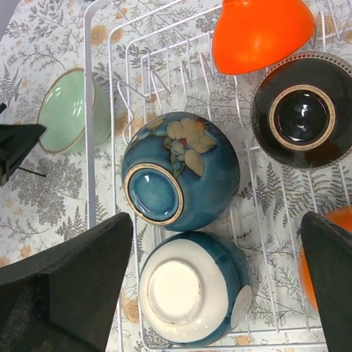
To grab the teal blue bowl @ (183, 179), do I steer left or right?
Left.
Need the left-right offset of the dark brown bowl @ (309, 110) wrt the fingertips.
Right by 74 mm.
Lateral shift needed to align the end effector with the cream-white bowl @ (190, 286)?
Left by 24 mm.
